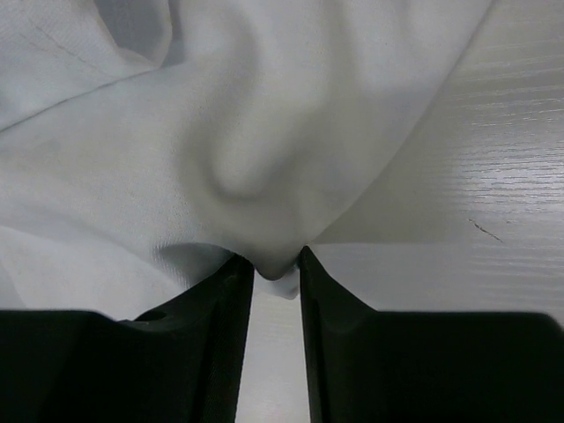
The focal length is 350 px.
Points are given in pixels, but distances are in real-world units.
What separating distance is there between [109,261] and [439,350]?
6.57 inches

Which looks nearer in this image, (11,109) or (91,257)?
(11,109)

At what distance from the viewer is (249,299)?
139mm

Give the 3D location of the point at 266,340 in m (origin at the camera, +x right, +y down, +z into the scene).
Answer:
(-0.013, 0.075, 0.197)

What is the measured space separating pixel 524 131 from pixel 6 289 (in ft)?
0.91

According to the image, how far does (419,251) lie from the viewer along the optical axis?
0.478ft

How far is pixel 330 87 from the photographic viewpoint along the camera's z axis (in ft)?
0.35

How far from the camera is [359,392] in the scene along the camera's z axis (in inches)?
1.69

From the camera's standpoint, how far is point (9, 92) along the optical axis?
0.11 meters

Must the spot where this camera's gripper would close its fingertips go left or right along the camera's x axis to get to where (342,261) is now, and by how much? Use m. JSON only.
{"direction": "right", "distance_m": 0.030}

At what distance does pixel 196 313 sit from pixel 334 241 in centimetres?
8.5

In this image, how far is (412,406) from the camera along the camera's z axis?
0.03 m

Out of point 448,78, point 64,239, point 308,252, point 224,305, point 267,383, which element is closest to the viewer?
point 224,305

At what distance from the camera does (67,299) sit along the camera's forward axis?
0.19 metres

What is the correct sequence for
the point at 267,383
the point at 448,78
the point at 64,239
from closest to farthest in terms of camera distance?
the point at 448,78 < the point at 64,239 < the point at 267,383

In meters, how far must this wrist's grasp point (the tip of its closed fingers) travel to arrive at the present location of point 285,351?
0.08

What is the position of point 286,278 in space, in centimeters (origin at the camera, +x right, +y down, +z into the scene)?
(-0.1, 3.2, 15.8)

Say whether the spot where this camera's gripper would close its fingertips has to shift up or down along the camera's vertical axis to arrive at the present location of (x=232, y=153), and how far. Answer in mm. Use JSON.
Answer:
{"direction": "up", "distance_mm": 38}

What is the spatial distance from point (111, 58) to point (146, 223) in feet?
0.18

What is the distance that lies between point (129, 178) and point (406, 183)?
10.1 cm

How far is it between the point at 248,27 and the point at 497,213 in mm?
110

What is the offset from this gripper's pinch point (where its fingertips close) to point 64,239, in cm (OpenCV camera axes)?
(-9.9, -0.5, 1.1)

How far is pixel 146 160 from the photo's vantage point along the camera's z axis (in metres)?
0.12

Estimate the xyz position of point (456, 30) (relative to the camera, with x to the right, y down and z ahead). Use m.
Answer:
(0.049, -0.052, 0.100)

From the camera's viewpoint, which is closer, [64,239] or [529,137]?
[529,137]

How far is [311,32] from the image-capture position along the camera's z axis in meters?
0.10

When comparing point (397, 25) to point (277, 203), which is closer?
point (397, 25)
